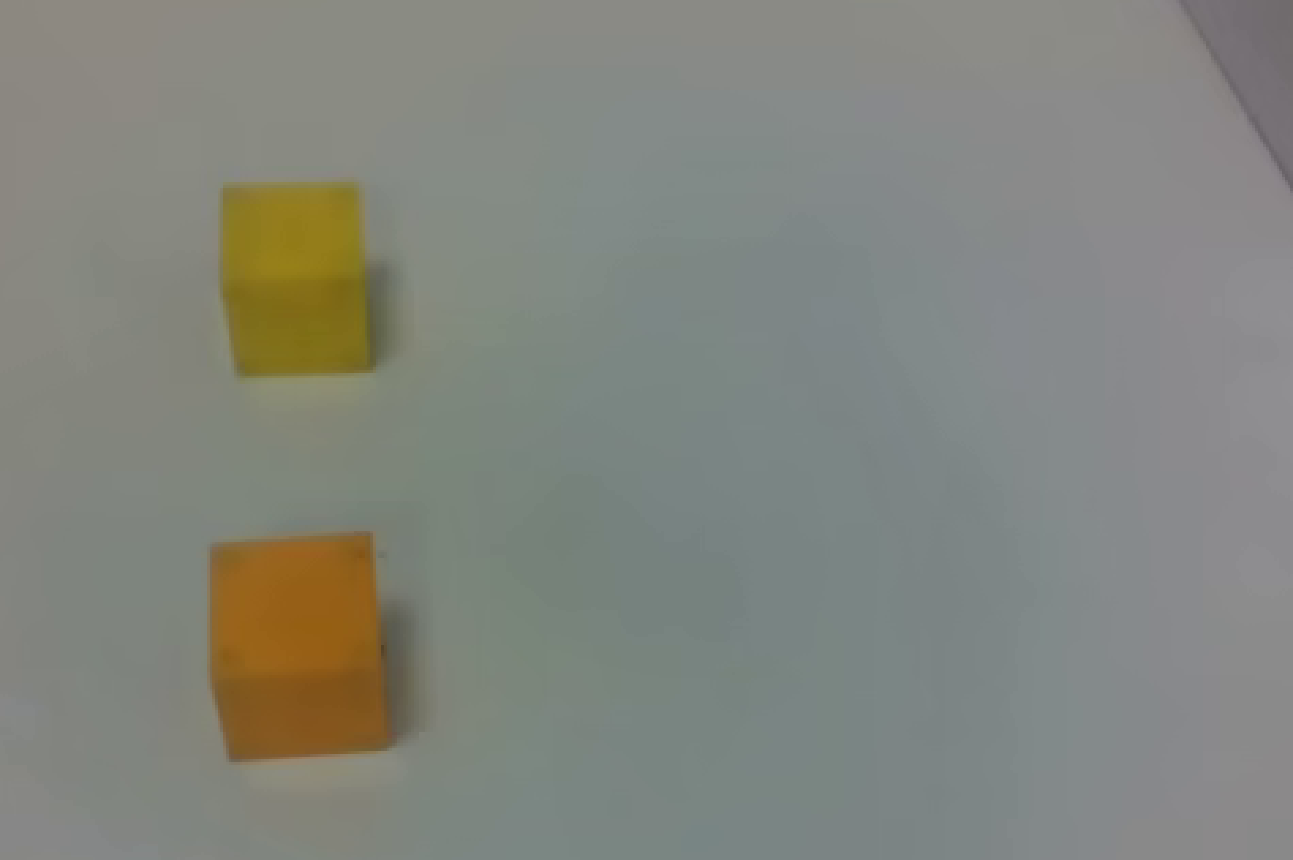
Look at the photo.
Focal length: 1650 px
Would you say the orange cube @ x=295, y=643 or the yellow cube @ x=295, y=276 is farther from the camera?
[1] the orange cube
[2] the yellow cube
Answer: [2]
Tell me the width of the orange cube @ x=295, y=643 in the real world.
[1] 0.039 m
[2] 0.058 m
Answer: [1]
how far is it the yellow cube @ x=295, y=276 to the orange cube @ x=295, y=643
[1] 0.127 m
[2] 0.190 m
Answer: [1]
